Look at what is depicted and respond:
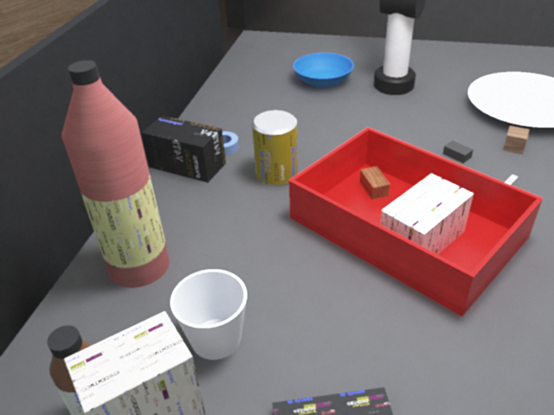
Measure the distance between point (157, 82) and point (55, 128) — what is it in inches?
14.42

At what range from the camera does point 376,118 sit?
1084mm

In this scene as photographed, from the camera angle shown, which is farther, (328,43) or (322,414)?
(328,43)

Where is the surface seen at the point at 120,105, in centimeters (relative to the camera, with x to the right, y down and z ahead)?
(-18.2, -12.0, 62.6)

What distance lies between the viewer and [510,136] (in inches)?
37.56

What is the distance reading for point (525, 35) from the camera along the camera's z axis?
3.44 metres

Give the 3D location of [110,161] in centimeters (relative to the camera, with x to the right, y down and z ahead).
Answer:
(-19.3, -5.4, 62.0)

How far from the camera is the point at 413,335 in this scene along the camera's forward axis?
2.202ft

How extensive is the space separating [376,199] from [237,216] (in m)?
0.23

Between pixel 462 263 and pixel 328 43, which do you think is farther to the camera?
pixel 328 43

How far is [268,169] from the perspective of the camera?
89.7 centimetres

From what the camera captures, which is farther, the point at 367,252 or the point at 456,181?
the point at 456,181

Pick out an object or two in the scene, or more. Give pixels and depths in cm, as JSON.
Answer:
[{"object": "plate", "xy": [516, 98], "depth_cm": 111.7}, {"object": "box", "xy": [429, 213], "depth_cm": 73.2}]

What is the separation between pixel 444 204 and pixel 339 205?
145 millimetres

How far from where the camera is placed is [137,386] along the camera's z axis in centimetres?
44.0

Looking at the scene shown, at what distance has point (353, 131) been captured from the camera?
1.05 meters

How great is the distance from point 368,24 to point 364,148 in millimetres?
3035

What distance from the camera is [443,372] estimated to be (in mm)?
629
